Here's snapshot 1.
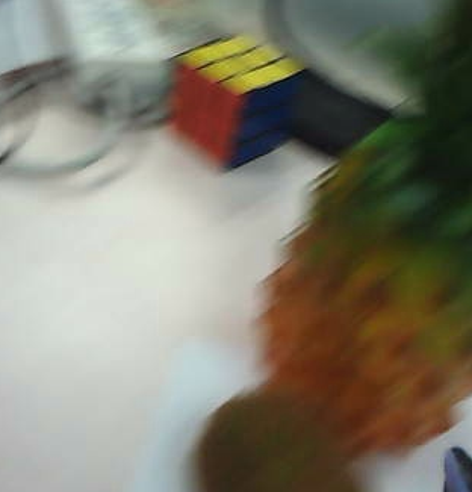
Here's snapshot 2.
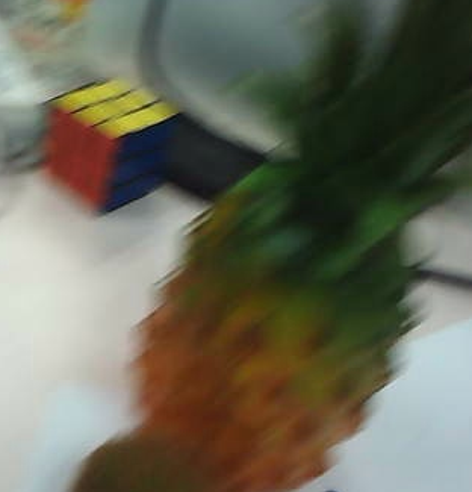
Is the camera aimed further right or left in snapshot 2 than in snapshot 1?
right
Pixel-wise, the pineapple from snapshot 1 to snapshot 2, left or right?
left
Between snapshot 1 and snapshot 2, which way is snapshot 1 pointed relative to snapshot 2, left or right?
left
